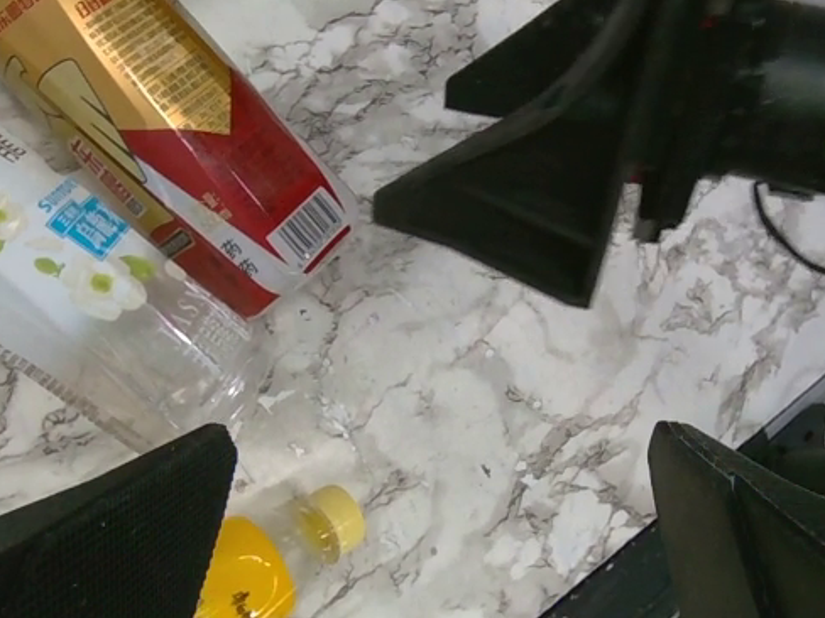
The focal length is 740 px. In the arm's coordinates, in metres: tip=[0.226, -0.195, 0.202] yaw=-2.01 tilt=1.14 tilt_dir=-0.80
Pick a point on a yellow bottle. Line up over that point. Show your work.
Yellow bottle: at (276, 549)
Going straight down, the gripper lands at: (164, 444)
Error right in the picture ≈ 0.031 m
Error up in the picture ≈ -0.040 m
Picture right, in the arm's axes = (cos(yaw), sin(yaw)) = (cos(-2.01), sin(-2.01)) = (-0.425, -0.905)
Picture up, in the arm's axes = (-sin(yaw), cos(yaw)) = (0.905, -0.425)
Move = error right × picture right + error up × picture up = 0.031 × (-0.425, -0.905) + (-0.040) × (0.905, -0.425) = (-0.049, -0.011) m
Target = tip + move = (0.226, -0.195) + (-0.049, -0.011) = (0.177, -0.206) m
Distance to move = √((-0.049)² + (-0.011)²) = 0.050 m
Lined up before moving (within 0.02 m)? 0.050 ≥ 0.02, so no
